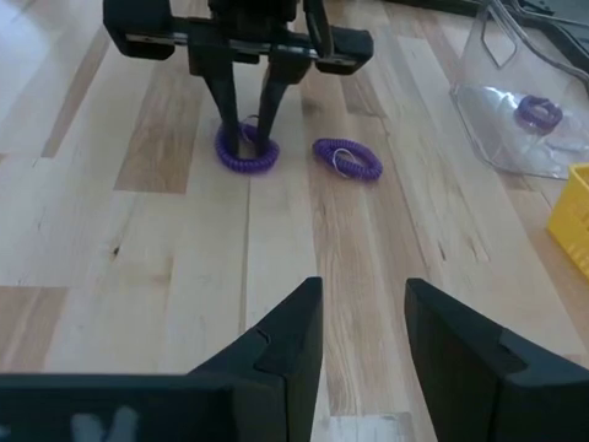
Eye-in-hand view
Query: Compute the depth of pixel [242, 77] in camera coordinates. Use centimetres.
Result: Depth: 39 centimetres.
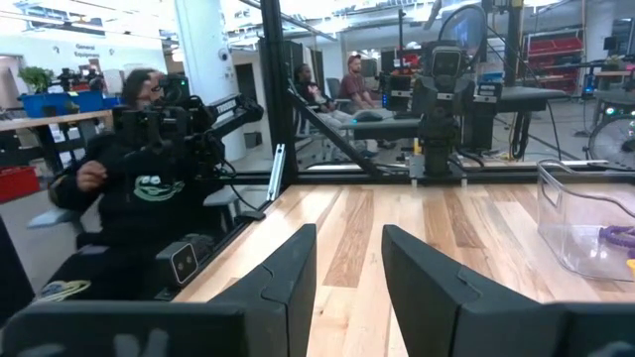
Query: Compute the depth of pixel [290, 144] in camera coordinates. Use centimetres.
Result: Depth: 80 centimetres.
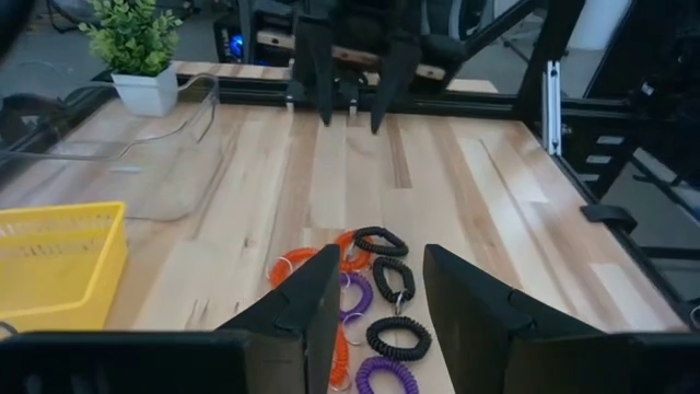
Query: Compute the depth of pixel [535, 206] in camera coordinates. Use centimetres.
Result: Depth: 45 centimetres.
